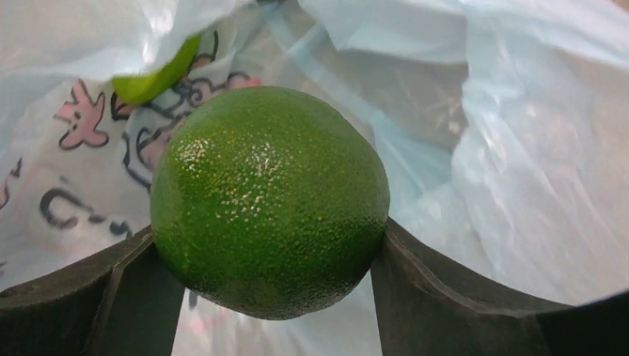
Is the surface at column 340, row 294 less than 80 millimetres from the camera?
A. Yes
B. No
B
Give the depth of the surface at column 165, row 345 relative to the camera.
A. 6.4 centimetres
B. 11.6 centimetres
B
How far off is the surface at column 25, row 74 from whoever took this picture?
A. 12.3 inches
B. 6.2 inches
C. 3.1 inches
B
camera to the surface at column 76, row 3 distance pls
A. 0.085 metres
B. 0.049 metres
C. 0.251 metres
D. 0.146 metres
D
